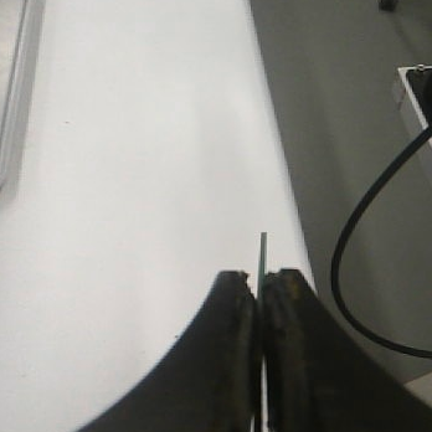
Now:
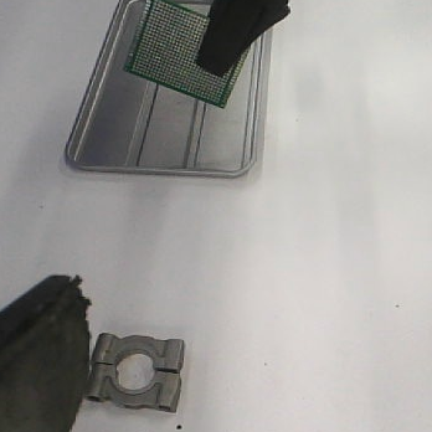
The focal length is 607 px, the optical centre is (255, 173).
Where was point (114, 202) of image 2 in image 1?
out of view
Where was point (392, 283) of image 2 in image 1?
[173, 309]
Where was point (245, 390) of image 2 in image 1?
out of view
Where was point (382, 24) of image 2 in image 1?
[170, 5]
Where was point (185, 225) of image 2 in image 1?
out of view
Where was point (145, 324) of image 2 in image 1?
out of view
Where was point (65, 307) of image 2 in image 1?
on the gripper
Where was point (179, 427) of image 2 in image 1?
out of view
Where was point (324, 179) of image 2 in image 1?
[97, 191]
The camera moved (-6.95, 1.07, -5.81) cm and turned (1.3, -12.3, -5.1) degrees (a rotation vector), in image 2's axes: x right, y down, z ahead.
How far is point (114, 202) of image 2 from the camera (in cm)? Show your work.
Match in image 1: out of view, so can't triangulate
Depth ≈ 44.8 cm
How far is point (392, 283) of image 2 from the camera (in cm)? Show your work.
Match in image 1: (173, 309)
Lens distortion: small
Without the rotation = (173, 309) rotated by (-1.3, 12.3, 5.1) degrees = (291, 320)
Shift in x = 291 - 392 = -101 px
Pixels from centre = 291 - 255 = 36 px
Depth = (focal length * move right - pixels from centre * move ahead) / shift = (607 * (-6.95) - 36 * (-5.81)) / (-101) = (-4218.65 - (-209.16)) / (-101) = -4009.49 / (-101) = 39.7 cm
